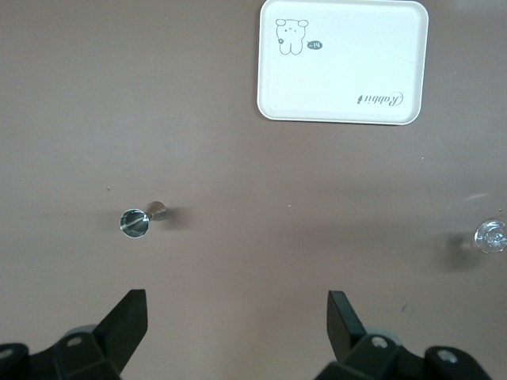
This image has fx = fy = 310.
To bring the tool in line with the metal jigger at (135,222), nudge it left.
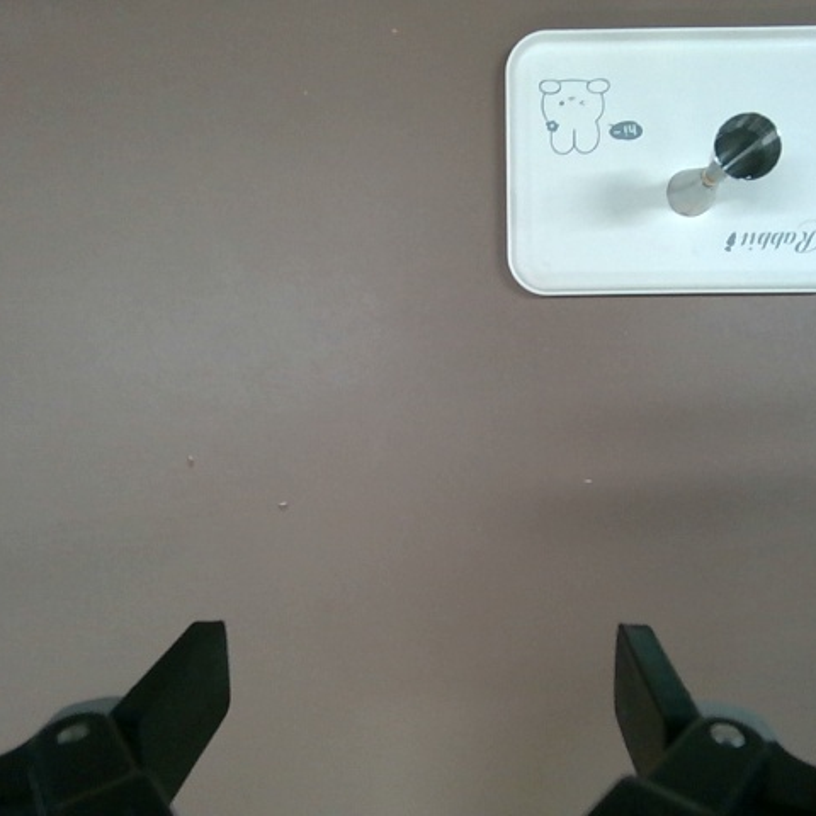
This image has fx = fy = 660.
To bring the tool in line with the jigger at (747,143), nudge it right.
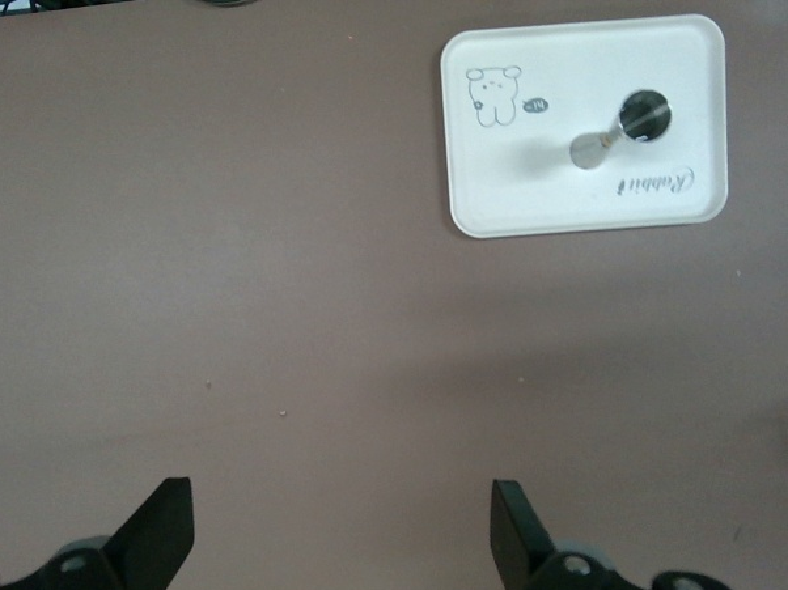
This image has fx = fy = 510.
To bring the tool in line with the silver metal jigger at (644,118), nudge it right.
